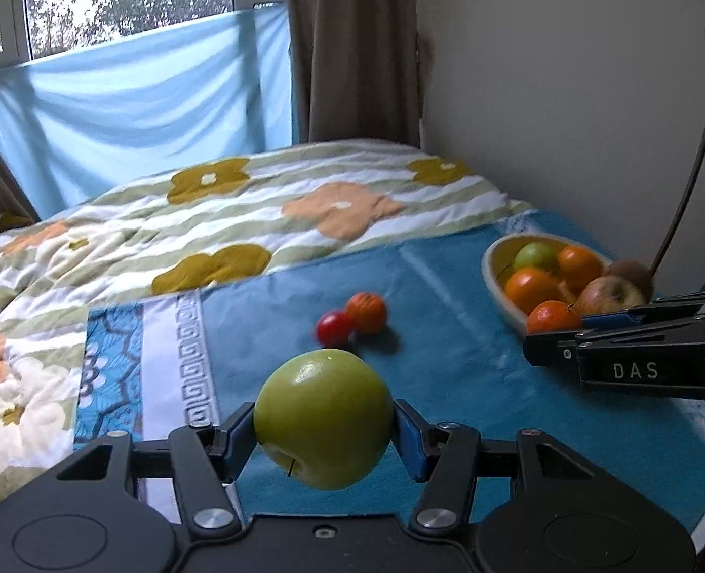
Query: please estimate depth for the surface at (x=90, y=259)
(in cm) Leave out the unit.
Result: 78.5
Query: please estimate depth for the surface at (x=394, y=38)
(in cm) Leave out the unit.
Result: 133.2
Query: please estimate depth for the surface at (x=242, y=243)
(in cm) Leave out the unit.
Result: 80.5
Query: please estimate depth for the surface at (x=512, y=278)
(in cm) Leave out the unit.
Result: 32.8
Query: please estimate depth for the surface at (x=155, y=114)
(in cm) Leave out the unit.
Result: 126.7
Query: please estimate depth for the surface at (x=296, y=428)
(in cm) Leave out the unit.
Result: 11.8
